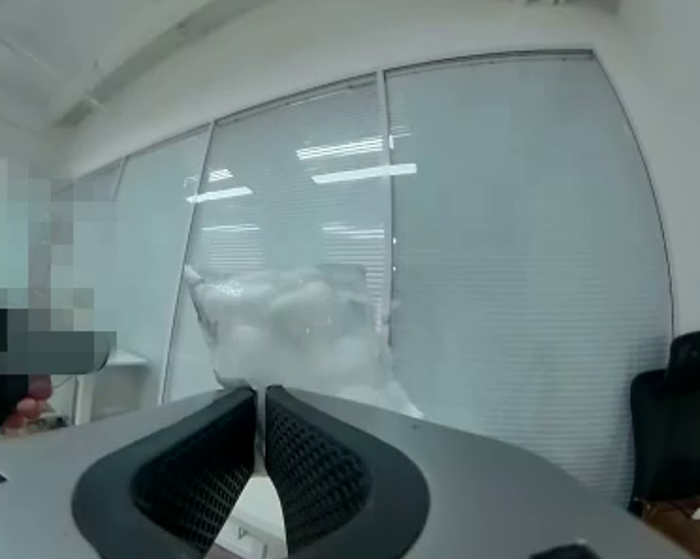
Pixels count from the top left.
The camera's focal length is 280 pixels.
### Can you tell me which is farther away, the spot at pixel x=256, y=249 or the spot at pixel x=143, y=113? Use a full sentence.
Ranking the spot at pixel x=256, y=249 and the spot at pixel x=143, y=113 by depth, the farther comes out as the spot at pixel x=143, y=113.

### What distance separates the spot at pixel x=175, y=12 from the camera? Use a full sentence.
In this image, the depth of the spot at pixel x=175, y=12 is roughly 138 cm.

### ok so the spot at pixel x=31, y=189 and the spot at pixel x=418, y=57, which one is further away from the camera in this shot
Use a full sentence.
Of the spot at pixel x=31, y=189 and the spot at pixel x=418, y=57, the camera is farther from the spot at pixel x=31, y=189.

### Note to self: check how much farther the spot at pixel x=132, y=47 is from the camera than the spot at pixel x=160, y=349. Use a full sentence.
From the camera, the spot at pixel x=132, y=47 is more distant than the spot at pixel x=160, y=349 by 28 cm.

